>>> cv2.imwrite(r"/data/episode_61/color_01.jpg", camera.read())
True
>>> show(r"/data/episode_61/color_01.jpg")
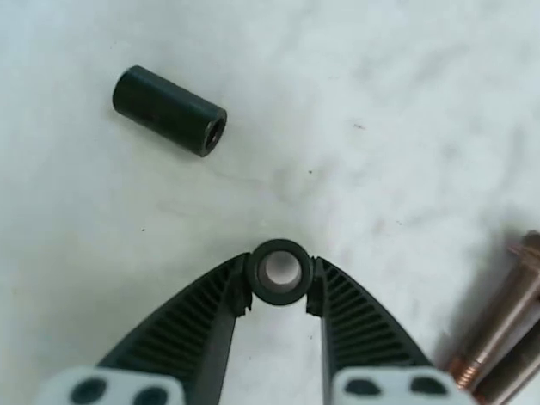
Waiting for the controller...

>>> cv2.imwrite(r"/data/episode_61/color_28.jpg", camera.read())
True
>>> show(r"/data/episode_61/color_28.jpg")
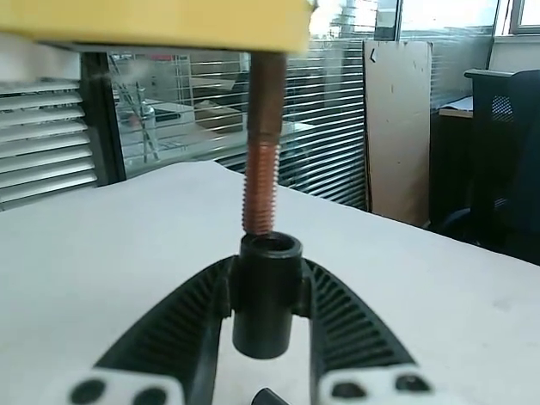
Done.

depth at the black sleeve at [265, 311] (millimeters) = 124
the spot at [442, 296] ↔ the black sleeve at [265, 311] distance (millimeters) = 330
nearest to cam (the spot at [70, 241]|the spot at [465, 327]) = spot at [465, 327]
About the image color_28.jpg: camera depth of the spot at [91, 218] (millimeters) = 582
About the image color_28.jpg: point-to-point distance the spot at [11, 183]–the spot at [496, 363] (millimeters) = 715
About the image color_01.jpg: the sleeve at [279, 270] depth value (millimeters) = 143
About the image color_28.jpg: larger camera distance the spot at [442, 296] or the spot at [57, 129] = spot at [57, 129]
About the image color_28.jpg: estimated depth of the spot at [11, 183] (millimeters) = 650
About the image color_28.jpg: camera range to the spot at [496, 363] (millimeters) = 311
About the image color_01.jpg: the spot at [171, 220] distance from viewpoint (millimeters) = 148
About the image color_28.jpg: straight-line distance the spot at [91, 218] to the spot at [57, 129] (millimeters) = 213
